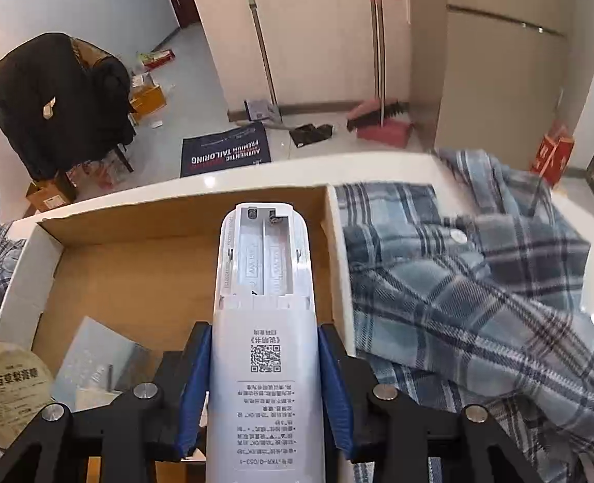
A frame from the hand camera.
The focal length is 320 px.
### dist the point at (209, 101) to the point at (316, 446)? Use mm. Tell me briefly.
The direct distance between the point at (209, 101) and the point at (316, 446) works out to 2042mm.

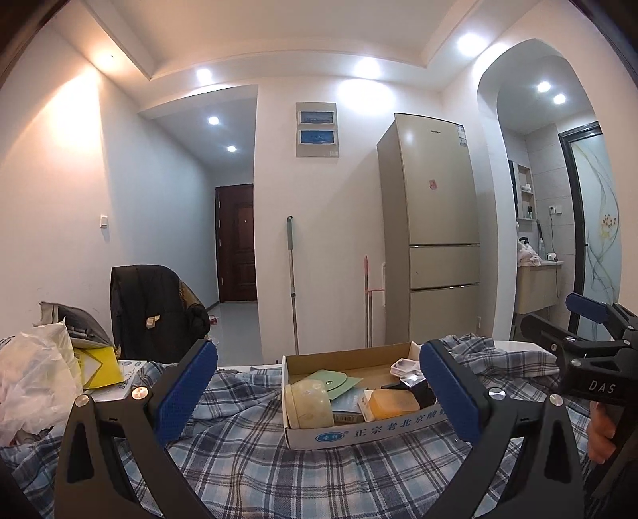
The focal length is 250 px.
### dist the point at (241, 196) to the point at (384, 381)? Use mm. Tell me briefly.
The direct distance between the point at (241, 196) and the point at (384, 381) works out to 4375mm.

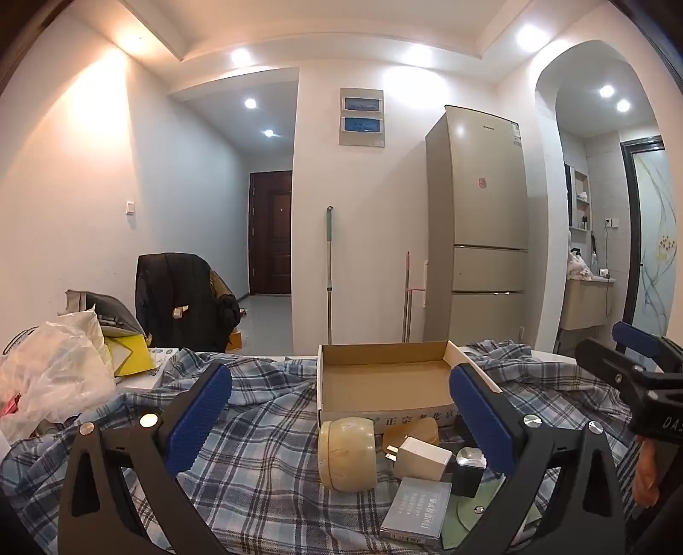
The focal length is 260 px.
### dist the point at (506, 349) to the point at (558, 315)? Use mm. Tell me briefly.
The direct distance between the point at (506, 349) and the point at (558, 315) works out to 1565mm.

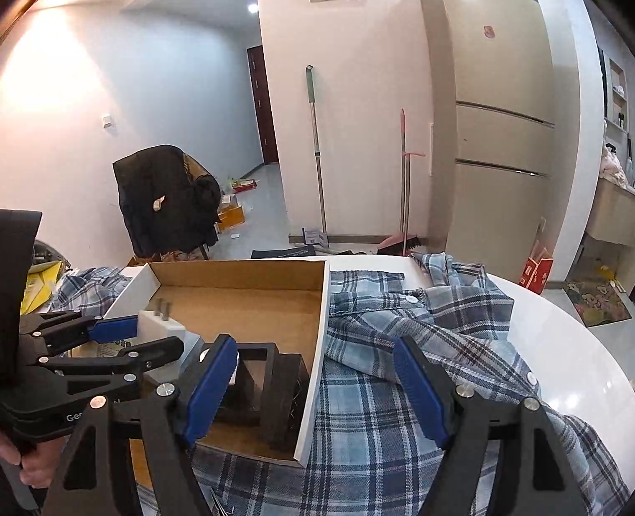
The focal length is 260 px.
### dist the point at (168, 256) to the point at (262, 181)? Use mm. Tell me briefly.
The direct distance between the point at (168, 256) and the point at (262, 181) works out to 1904mm.

